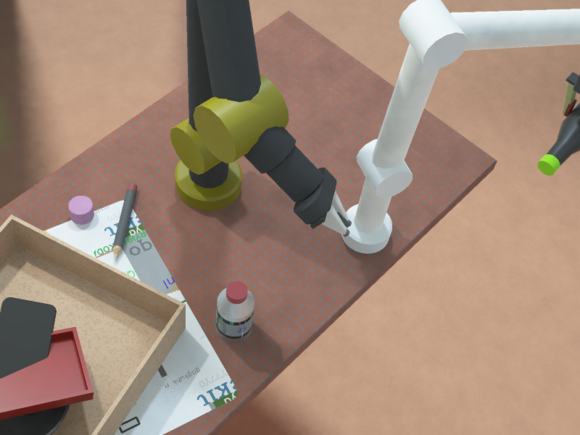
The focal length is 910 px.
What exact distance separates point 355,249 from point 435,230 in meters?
1.110

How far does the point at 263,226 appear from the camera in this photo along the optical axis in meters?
1.470

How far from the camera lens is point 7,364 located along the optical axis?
4.009 ft

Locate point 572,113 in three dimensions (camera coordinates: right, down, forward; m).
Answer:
(0.456, -0.168, 1.468)

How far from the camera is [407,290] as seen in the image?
240.3 cm

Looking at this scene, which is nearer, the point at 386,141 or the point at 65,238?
the point at 386,141

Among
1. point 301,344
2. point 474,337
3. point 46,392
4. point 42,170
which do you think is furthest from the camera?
point 42,170

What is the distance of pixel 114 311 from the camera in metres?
1.356

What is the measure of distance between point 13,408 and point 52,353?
0.106 meters

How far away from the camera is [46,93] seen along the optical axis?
266.4cm

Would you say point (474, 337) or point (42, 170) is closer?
point (474, 337)

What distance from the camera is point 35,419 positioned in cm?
124.8

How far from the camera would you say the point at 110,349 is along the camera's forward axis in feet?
4.335

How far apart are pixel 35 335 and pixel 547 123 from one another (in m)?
1.961

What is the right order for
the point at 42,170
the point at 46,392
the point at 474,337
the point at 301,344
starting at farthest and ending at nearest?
the point at 42,170 > the point at 474,337 > the point at 301,344 > the point at 46,392

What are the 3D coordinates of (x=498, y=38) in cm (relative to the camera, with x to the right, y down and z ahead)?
(26.1, -22.4, 113.9)

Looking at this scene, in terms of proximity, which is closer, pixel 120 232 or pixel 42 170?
pixel 120 232

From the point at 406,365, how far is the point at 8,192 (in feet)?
3.790

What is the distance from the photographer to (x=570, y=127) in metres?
1.448

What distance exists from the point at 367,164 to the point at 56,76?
5.389ft

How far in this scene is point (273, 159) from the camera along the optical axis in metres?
1.153

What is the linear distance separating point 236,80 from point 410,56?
220mm

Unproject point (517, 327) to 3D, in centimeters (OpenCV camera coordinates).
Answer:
(59.3, 28.7, 237.1)
